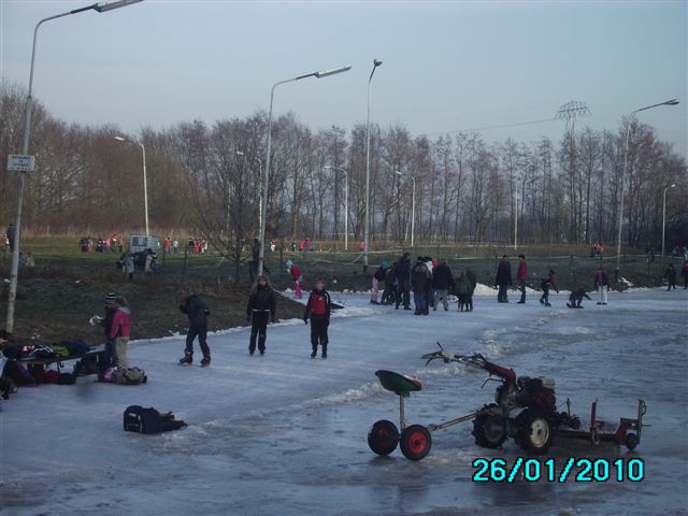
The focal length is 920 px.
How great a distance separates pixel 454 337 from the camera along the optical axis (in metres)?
24.2

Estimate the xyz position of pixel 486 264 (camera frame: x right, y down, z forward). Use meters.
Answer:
(9.18, 0.45, 59.50)

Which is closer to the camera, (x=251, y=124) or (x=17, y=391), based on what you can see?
(x=17, y=391)

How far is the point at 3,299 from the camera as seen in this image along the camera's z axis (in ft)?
73.9

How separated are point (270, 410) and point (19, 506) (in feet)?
18.3

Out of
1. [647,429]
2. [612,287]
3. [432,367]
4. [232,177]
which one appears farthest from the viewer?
[612,287]

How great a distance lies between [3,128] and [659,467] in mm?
55532

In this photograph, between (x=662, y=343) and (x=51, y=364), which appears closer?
(x=51, y=364)

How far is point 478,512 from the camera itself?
8312 millimetres

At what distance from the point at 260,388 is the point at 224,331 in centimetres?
831

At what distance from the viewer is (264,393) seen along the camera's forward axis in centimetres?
1502

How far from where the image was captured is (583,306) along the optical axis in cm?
3688

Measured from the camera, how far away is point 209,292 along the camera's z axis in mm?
27719

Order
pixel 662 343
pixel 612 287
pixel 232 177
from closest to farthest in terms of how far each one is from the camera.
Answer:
pixel 662 343 → pixel 232 177 → pixel 612 287

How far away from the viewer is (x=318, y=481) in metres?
9.45

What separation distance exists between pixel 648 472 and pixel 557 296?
34842 mm

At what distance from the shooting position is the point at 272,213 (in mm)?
39844

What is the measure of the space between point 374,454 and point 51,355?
22.2 feet

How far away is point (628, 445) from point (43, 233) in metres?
66.6

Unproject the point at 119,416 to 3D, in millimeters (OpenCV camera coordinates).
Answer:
(-3047, 2155, 12555)

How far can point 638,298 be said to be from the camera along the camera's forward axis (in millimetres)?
45625

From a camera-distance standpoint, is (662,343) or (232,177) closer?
(662,343)

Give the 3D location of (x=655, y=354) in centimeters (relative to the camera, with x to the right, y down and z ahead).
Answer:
(760, 235, 2256)
